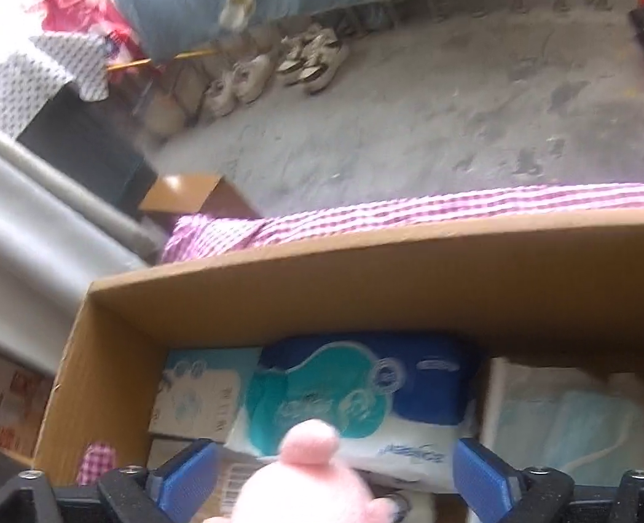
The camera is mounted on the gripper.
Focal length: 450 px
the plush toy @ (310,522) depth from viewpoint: 176mm
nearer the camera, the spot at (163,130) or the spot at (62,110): the spot at (62,110)
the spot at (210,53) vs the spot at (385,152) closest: the spot at (385,152)
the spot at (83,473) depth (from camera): 267mm
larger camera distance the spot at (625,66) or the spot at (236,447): the spot at (625,66)
